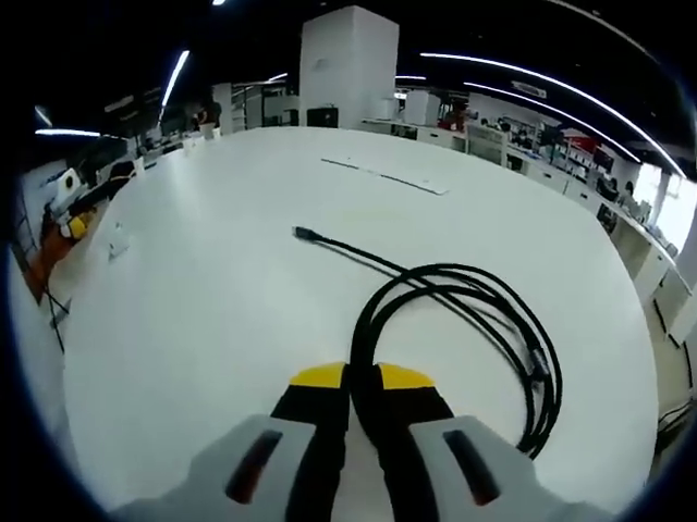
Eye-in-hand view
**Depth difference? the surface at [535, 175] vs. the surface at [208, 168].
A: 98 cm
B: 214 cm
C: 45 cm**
A: 98 cm

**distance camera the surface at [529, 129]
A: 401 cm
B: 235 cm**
A: 401 cm

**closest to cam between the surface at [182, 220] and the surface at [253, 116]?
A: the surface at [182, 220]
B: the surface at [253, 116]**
A: the surface at [182, 220]

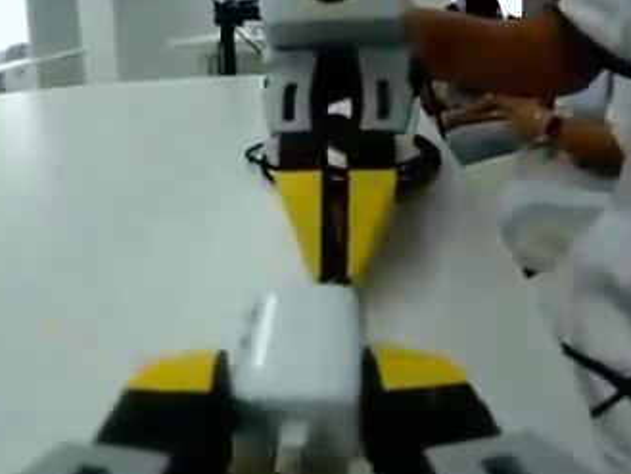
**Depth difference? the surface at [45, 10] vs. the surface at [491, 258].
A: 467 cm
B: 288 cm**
B: 288 cm

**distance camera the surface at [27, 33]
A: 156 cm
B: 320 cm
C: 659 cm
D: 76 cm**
B: 320 cm

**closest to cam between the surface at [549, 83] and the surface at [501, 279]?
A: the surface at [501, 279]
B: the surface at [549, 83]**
A: the surface at [501, 279]

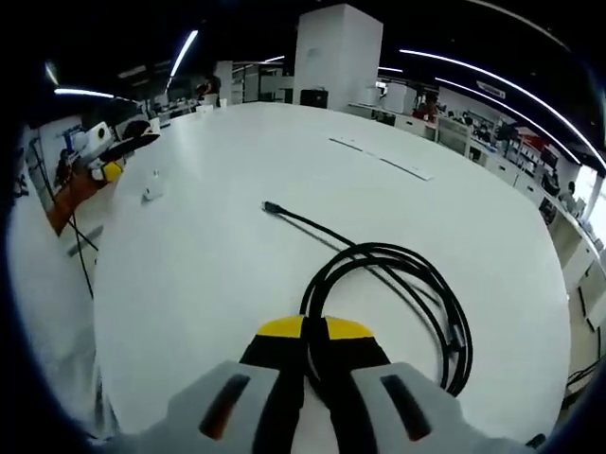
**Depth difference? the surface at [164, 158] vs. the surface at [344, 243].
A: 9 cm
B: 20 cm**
B: 20 cm

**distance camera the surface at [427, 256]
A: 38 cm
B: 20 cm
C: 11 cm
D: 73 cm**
B: 20 cm

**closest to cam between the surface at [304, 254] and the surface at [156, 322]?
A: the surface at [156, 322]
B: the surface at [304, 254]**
A: the surface at [156, 322]

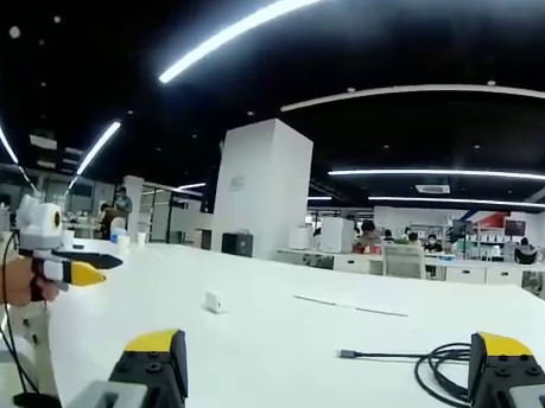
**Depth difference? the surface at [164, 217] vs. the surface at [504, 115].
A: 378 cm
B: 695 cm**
A: 378 cm

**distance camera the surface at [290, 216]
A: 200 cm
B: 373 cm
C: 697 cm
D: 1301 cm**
B: 373 cm

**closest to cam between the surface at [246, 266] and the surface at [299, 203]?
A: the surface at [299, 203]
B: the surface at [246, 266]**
B: the surface at [246, 266]

